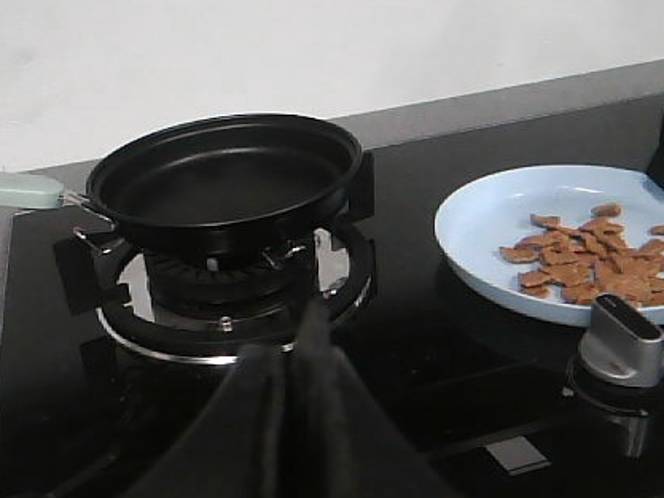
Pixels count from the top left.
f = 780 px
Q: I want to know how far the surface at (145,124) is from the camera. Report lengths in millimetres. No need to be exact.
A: approximately 721 millimeters
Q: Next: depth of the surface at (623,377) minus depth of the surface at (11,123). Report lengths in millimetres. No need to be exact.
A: approximately -289 millimeters
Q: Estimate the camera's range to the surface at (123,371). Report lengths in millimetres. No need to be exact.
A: approximately 437 millimeters
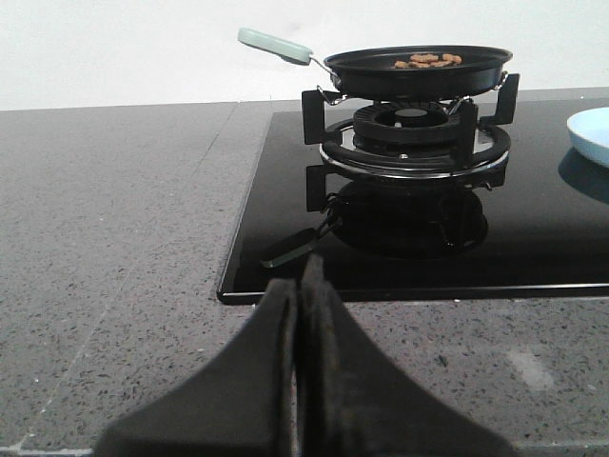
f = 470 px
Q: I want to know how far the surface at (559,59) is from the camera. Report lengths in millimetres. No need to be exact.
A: approximately 688 millimeters
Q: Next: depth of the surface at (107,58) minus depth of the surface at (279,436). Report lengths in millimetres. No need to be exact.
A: approximately 623 millimeters
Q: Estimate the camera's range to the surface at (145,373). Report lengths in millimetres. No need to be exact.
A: approximately 207 millimeters
